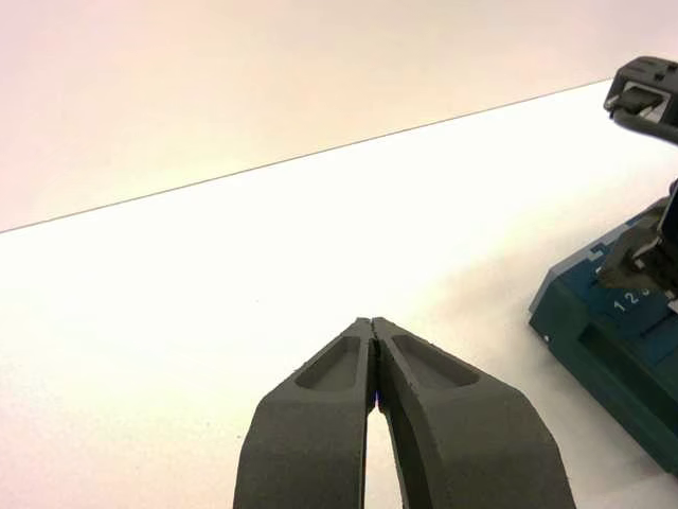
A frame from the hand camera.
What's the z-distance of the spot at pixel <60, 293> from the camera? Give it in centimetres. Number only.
53.4

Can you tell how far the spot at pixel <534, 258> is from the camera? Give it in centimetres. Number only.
52.5

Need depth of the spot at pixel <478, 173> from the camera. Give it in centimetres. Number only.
61.3

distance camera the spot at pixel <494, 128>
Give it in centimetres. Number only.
66.6

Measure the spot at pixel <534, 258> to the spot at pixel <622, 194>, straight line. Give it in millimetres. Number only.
165

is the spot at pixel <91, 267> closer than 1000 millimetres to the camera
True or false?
True.

